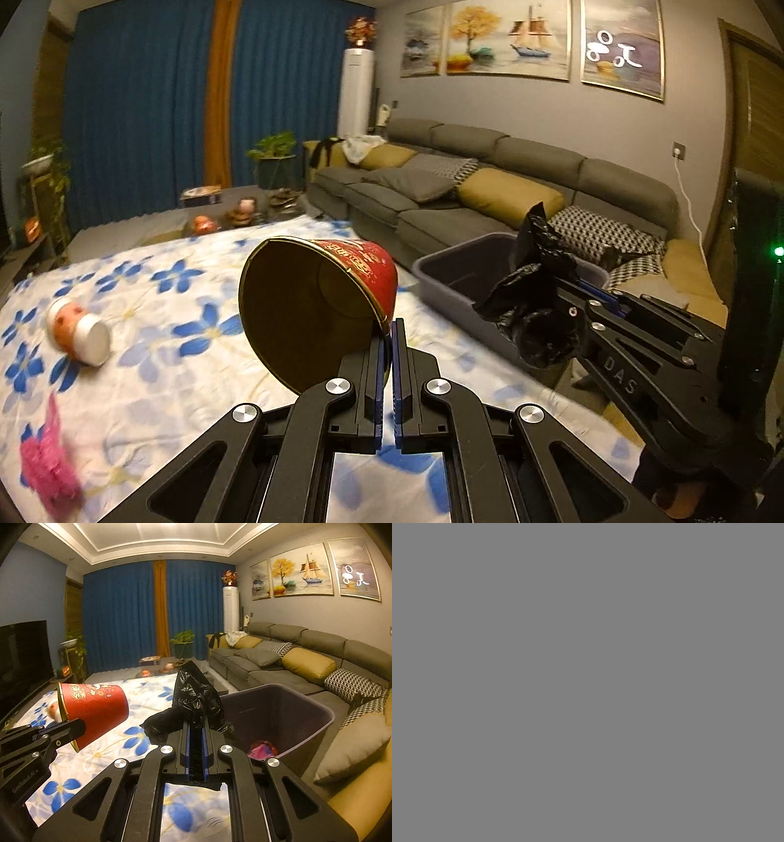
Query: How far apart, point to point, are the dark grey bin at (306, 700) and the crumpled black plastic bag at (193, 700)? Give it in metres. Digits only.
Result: 0.317
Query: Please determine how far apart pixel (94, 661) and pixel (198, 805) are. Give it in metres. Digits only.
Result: 3.582
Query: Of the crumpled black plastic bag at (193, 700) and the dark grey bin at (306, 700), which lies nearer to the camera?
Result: crumpled black plastic bag
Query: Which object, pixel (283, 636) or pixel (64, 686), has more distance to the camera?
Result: pixel (283, 636)
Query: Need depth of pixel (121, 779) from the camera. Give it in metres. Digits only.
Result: 0.053
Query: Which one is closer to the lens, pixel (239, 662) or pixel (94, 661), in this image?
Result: pixel (239, 662)
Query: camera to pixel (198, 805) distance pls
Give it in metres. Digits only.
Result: 0.162
